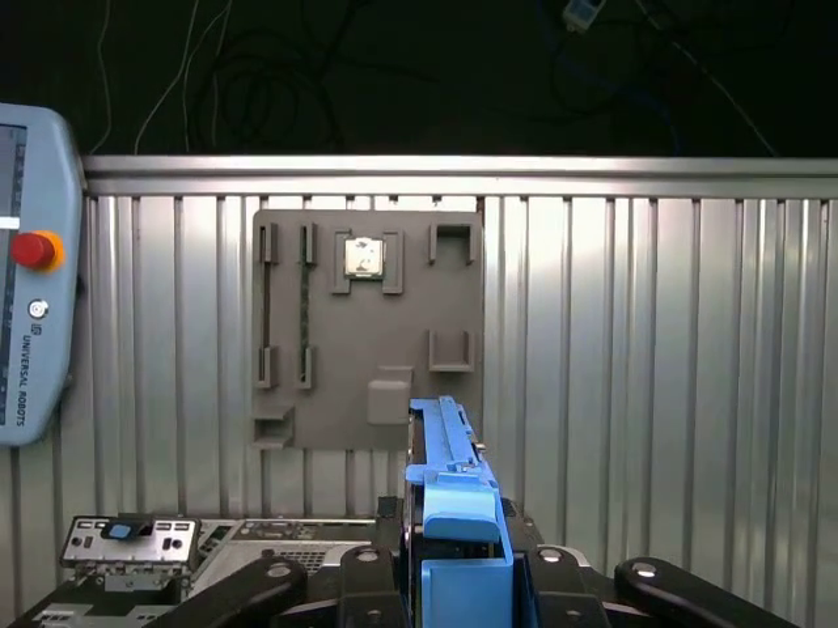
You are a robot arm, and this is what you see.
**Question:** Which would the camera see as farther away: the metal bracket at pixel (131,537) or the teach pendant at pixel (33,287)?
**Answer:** the teach pendant

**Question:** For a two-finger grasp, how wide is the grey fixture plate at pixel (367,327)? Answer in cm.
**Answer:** 20.7 centimeters

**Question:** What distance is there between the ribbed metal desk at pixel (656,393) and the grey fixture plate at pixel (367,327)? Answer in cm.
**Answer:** 27.6 centimeters

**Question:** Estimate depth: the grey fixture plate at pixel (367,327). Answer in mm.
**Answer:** 470 millimeters

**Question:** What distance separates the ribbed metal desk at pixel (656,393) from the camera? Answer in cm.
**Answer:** 48.1 centimeters

